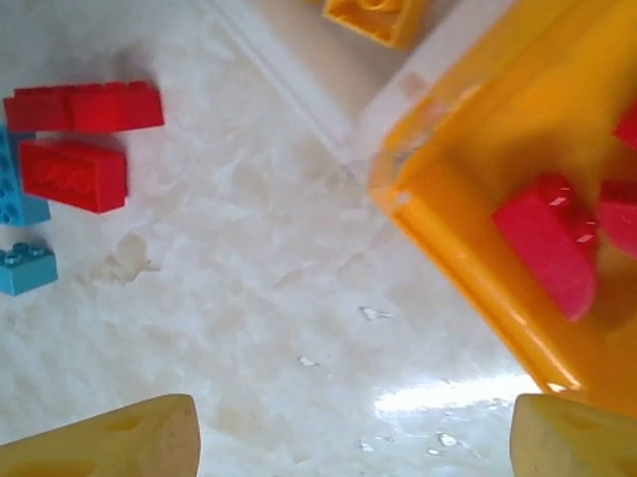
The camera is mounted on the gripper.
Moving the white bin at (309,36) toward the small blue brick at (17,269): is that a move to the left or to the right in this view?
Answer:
left
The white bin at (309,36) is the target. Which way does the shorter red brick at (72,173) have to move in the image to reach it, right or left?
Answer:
right
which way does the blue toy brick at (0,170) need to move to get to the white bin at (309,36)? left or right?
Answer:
right
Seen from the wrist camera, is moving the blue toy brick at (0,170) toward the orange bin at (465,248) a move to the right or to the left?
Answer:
right
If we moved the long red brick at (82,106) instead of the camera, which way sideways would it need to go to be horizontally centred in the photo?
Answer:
right
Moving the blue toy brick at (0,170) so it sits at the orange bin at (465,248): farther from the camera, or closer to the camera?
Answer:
closer
